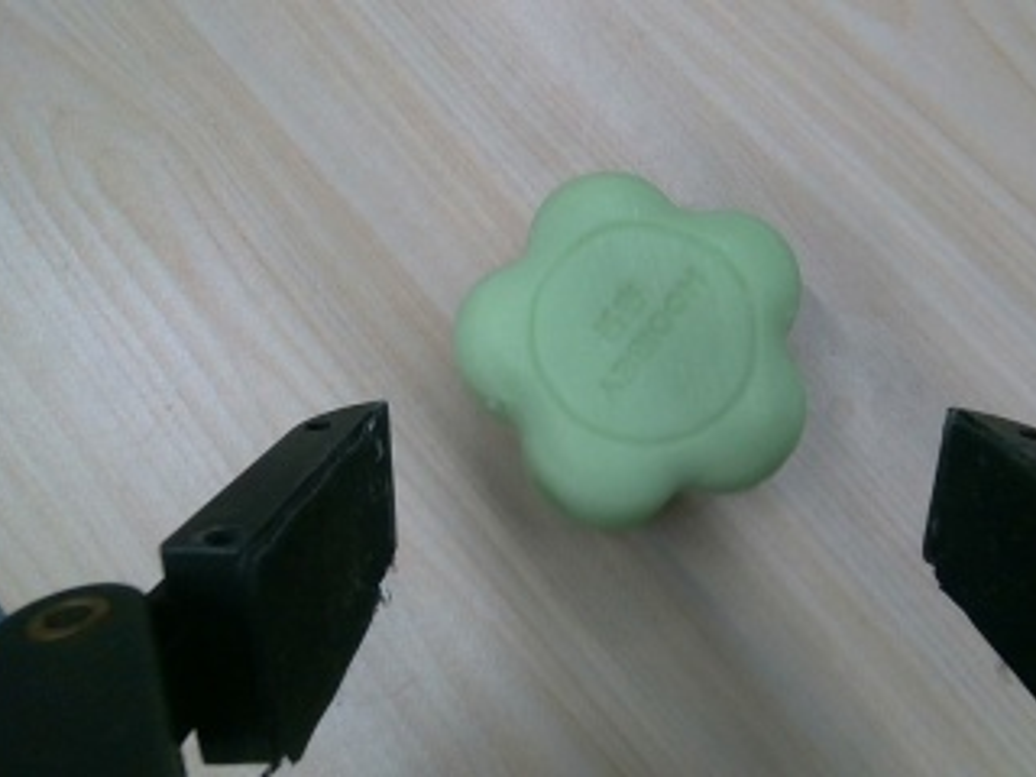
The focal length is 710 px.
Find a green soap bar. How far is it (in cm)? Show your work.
Location: (623, 331)
Edges: (621, 177), (638, 520)
Span in pixels = √((638 - 621)² + (520 - 177)²) = 343 px
Actual span ≈ 6.1 cm
Depth = focal length × actual span / span in pixels = 710 × 6.1 / 343 = 12.6 cm
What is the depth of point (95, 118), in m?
0.160
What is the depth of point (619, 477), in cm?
11.8
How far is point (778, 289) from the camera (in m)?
0.125
